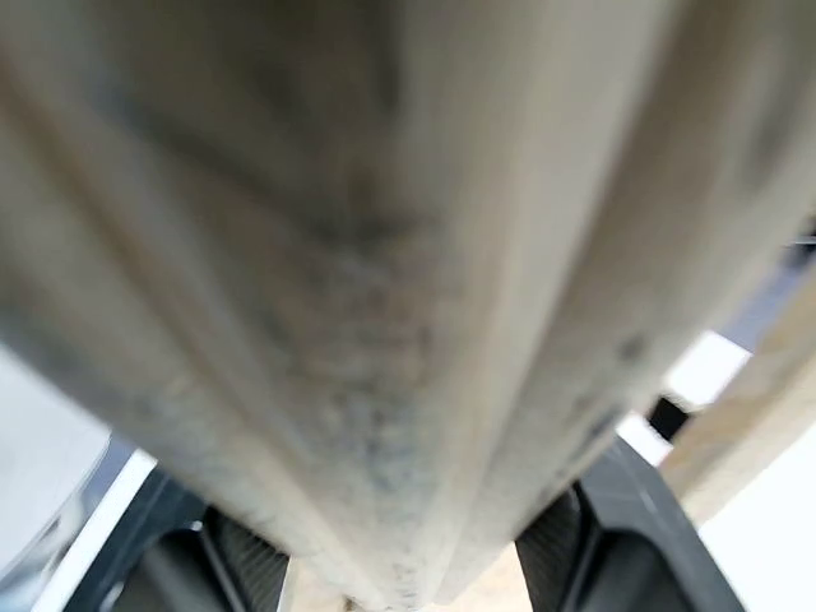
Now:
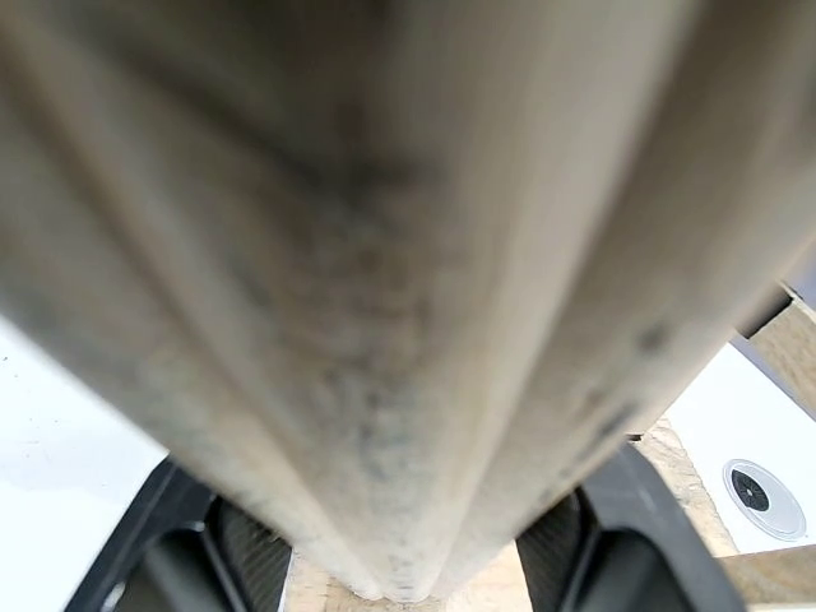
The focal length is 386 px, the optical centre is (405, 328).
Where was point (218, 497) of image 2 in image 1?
on the gripper
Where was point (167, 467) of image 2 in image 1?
on the gripper
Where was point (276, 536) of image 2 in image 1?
on the gripper
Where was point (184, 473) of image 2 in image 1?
on the gripper
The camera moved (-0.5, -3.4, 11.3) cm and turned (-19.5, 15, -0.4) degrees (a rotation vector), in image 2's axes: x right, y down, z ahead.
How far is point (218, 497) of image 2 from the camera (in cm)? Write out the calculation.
Match in image 1: it moves with the camera, so can't triangulate
Estimated depth ≈ 5.9 cm
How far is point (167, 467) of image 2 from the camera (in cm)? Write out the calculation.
Match in image 1: it moves with the camera, so can't triangulate
Estimated depth ≈ 6.1 cm
